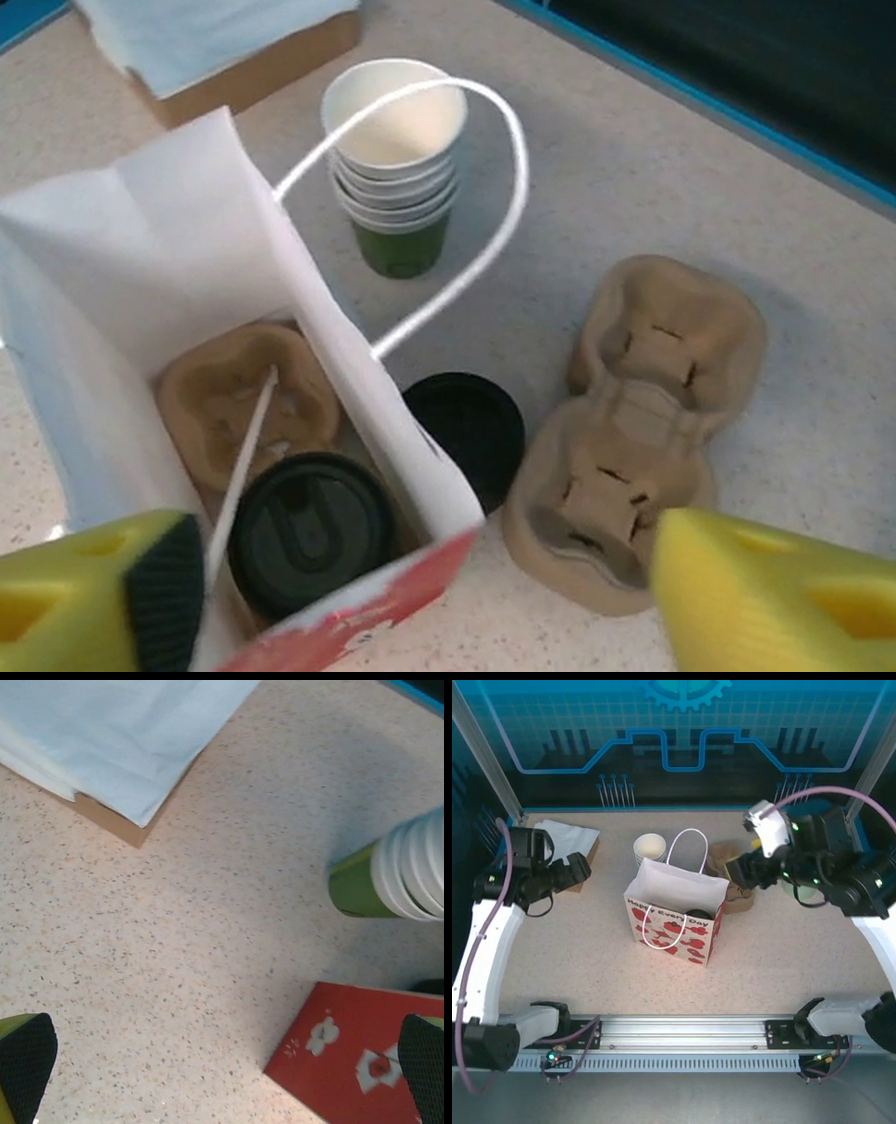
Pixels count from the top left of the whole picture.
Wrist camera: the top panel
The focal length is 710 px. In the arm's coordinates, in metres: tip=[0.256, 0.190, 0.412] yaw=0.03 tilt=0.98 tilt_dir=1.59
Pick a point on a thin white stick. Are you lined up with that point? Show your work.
Thin white stick: pixel (242, 464)
Spot straight below the gripper: (418, 656)
Gap right in the picture ≈ -0.099 m
Gap up in the picture ≈ 0.095 m
Picture right, in the arm's axes = (cos(yaw), sin(yaw)) = (cos(0.03), sin(0.03)) = (1.000, 0.030)
Picture up, in the arm's axes = (-sin(yaw), cos(yaw)) = (-0.030, 1.000)
Move = gap right × picture right + gap up × picture up = -0.099 × (1.000, 0.030) + 0.095 × (-0.030, 1.000) = (-0.102, 0.092) m
Target = tip + move = (0.256, 0.190) + (-0.102, 0.092) = (0.154, 0.282) m
Length of the move = √((-0.102)² + 0.092²) = 0.137 m
Lined up (within 0.02 m)? 0.137 ≥ 0.02, so no
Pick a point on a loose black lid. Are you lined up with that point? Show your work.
Loose black lid: pixel (464, 433)
Spot straight below the gripper: (418, 656)
Gap right in the picture ≈ 0.031 m
Gap up in the picture ≈ 0.129 m
Picture right, in the arm's axes = (cos(yaw), sin(yaw)) = (cos(0.03), sin(0.03)) = (1.000, 0.030)
Picture up, in the arm's axes = (-sin(yaw), cos(yaw)) = (-0.030, 1.000)
Move = gap right × picture right + gap up × picture up = 0.031 × (1.000, 0.030) + 0.129 × (-0.030, 1.000) = (0.027, 0.130) m
Target = tip + move = (0.256, 0.190) + (0.027, 0.130) = (0.283, 0.320) m
Length of the move = √(0.027² + 0.130²) = 0.133 m
Lined up (within 0.02 m)? 0.133 ≥ 0.02, so no
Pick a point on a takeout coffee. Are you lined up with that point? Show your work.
Takeout coffee: pixel (309, 533)
Spot straight below the gripper: (418, 656)
Gap right in the picture ≈ -0.054 m
Gap up in the picture ≈ 0.053 m
Picture right, in the arm's axes = (cos(yaw), sin(yaw)) = (cos(0.03), sin(0.03)) = (1.000, 0.030)
Picture up, in the arm's axes = (-sin(yaw), cos(yaw)) = (-0.030, 1.000)
Move = gap right × picture right + gap up × picture up = -0.054 × (1.000, 0.030) + 0.053 × (-0.030, 1.000) = (-0.056, 0.051) m
Target = tip + move = (0.256, 0.190) + (-0.056, 0.051) = (0.200, 0.241) m
Length of the move = √((-0.056)² + 0.051²) = 0.076 m
Lined up (within 0.02 m)? 0.076 ≥ 0.02, so no
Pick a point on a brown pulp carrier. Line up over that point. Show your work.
Brown pulp carrier: pixel (245, 391)
Spot straight below the gripper: (418, 656)
Gap right in the picture ≈ -0.120 m
Gap up in the picture ≈ 0.168 m
Picture right, in the arm's axes = (cos(yaw), sin(yaw)) = (cos(0.03), sin(0.03)) = (1.000, 0.030)
Picture up, in the arm's axes = (-sin(yaw), cos(yaw)) = (-0.030, 1.000)
Move = gap right × picture right + gap up × picture up = -0.120 × (1.000, 0.030) + 0.168 × (-0.030, 1.000) = (-0.125, 0.164) m
Target = tip + move = (0.256, 0.190) + (-0.125, 0.164) = (0.131, 0.354) m
Length of the move = √((-0.125)² + 0.164²) = 0.206 m
Lined up before the move (within 0.02 m)? 0.206 ≥ 0.02, so no
